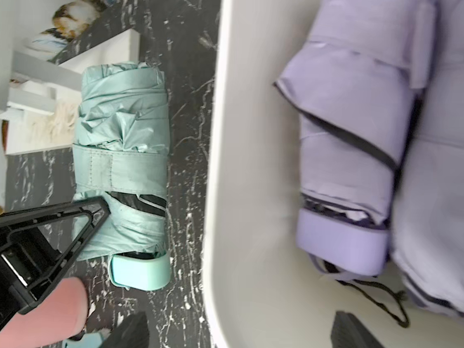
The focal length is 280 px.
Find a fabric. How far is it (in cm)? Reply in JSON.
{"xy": [121, 136], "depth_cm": 21.4}
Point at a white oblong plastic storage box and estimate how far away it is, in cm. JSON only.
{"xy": [272, 306], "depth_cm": 15.3}
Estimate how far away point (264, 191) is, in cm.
16.6
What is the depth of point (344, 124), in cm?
13.0
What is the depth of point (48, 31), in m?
0.555
